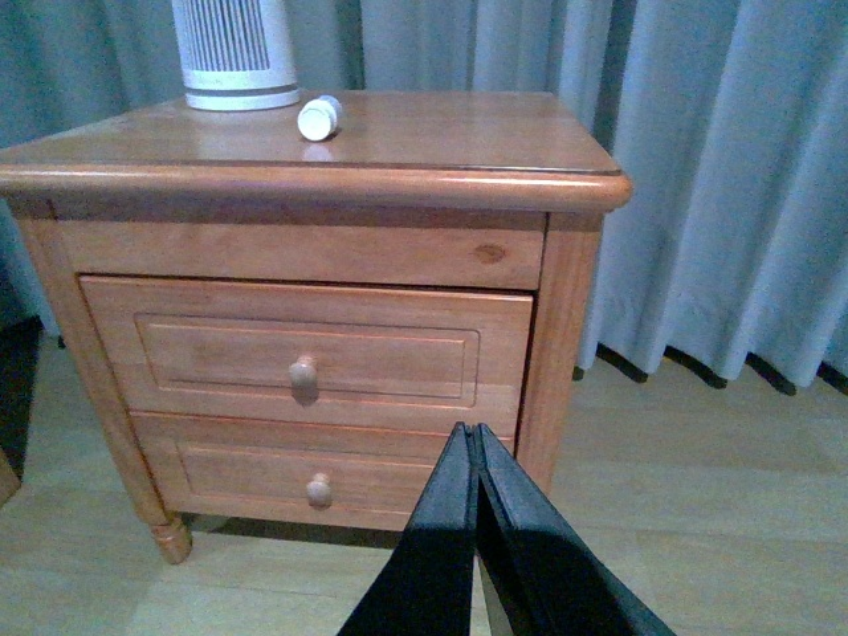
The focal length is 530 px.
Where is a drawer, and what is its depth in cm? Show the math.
Location: (411, 361)
Opposite edges: (104, 342), (523, 366)
Span in pixels = sqrt((523 - 104)^2 + (366 - 342)^2) = 420 px
Physical span ≈ 37.6 cm
Distance from the camera = focal length * physical span / span in pixels = 530 * 37.6 / 420 = 47.4 cm
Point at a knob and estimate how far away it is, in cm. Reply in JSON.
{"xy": [319, 493], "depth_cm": 54.4}
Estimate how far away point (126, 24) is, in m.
0.78
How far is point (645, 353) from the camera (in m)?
0.93
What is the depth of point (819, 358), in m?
0.88
